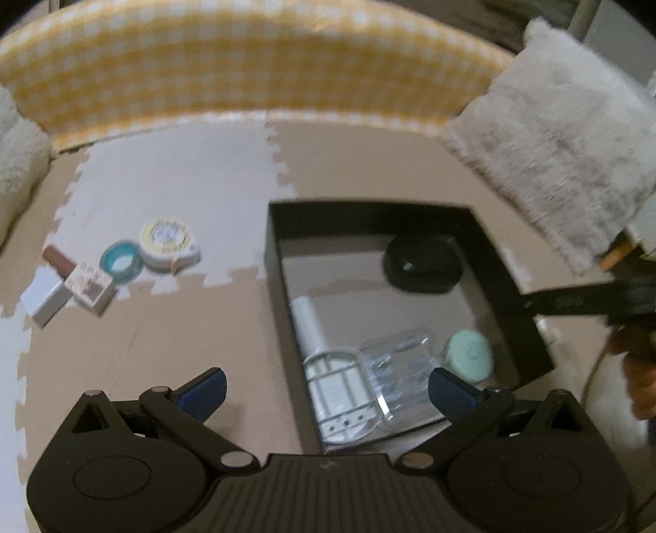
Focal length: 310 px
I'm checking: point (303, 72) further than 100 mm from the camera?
yes

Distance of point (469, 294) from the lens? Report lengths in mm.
289 mm

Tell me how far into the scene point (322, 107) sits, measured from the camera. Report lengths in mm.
424 mm

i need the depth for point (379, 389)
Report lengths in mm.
222 mm

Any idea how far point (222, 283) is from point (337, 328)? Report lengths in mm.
105 mm

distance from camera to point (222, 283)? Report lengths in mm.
252 mm

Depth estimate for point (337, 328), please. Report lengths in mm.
250 mm

